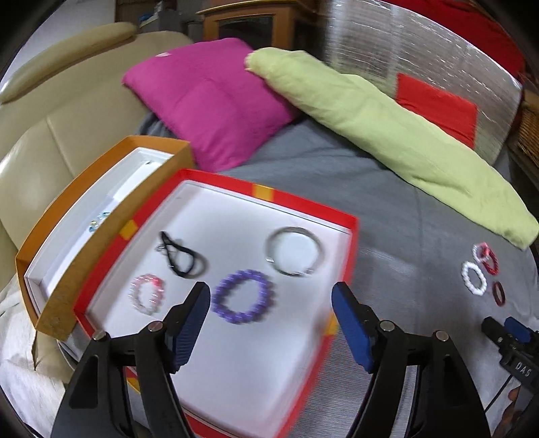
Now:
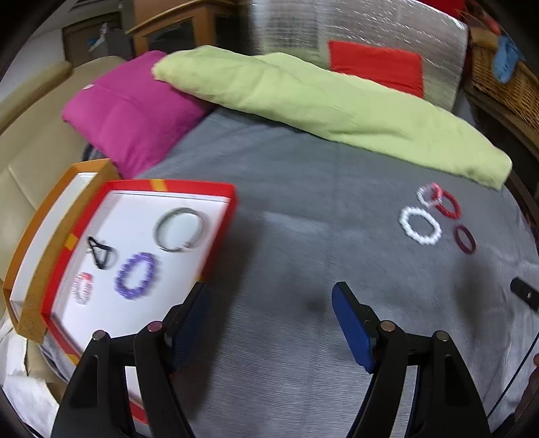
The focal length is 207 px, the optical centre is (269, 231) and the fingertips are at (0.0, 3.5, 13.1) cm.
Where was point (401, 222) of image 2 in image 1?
[462, 274]
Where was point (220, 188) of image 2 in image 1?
[340, 216]
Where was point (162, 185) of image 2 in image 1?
[267, 193]
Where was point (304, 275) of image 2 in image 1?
[403, 312]
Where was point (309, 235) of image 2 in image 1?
[405, 275]
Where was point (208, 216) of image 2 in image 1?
[325, 243]
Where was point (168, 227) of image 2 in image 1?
[279, 245]
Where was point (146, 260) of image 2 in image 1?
[256, 280]
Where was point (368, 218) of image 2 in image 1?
[442, 266]
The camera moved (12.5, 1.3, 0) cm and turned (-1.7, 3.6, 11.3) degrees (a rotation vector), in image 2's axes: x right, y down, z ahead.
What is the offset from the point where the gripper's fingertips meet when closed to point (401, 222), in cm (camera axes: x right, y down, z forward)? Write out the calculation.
In image 1: (462, 274)
Lens distortion: too large to triangulate
Depth ≈ 23.2 cm
Right of the camera ≈ 17.3 cm
Down from the camera ≈ -1.2 cm
From the fingertips = (right, down, depth) − fingertips = (17.3, -1.2, 23.2) − (0.0, 3.5, 13.1) = (17.3, -4.7, 10.1) cm
Between the fingers? no
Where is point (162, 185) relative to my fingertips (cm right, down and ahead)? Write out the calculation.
In image 1: (267, 193)
Lens distortion: too large to triangulate
Depth ≈ 26.1 cm
Right of the camera ≈ -15.0 cm
Down from the camera ≈ -6.5 cm
From the fingertips = (right, down, depth) − fingertips = (-15.0, -6.5, 26.1) − (0.0, 3.5, 13.1) = (-15.0, -10.0, 13.0) cm
Between the fingers? no
